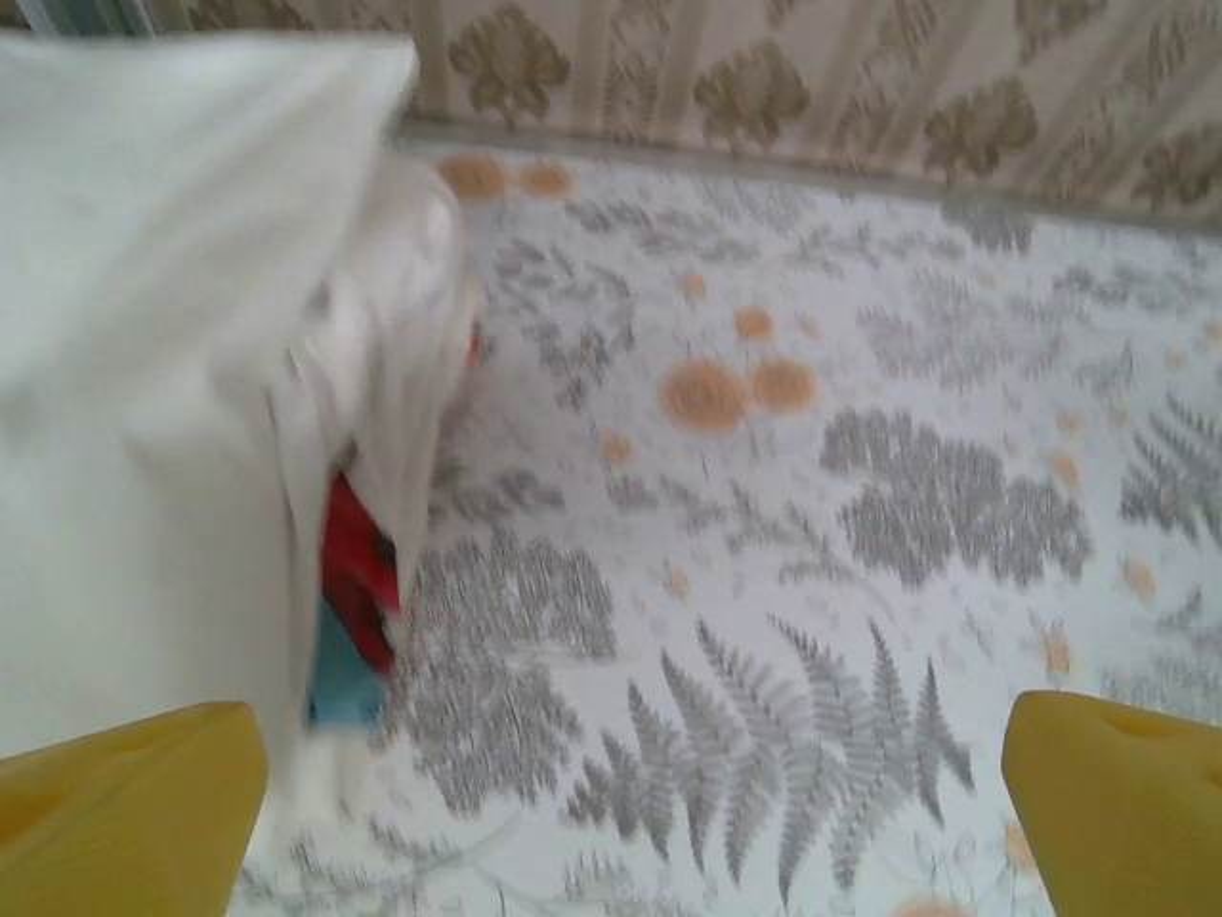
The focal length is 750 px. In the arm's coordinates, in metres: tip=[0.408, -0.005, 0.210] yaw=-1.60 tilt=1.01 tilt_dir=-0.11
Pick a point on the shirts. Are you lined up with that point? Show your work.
Shirts: pixel (155, 383)
Spot straight below the gripper: (558, 848)
Gap right in the image ≈ -0.098 m
Gap up in the image ≈ 0.080 m
Image right, in the arm's axes = (cos(yaw), sin(yaw)) = (cos(-1.60), sin(-1.60)) = (-0.029, -1.000)
Image up, in the arm's axes = (-sin(yaw), cos(yaw)) = (1.000, -0.029)
Move = gap right × image right + gap up × image up = -0.098 × (-0.029, -1.000) + 0.080 × (1.000, -0.029) = (0.083, 0.096) m
Goal = tip + move = (0.408, -0.005) + (0.083, 0.096) = (0.491, 0.091) m
Distance to move = √(0.083² + 0.096²) = 0.127 m
Lined up (within 0.02 m)? 0.127 ≥ 0.02, so no
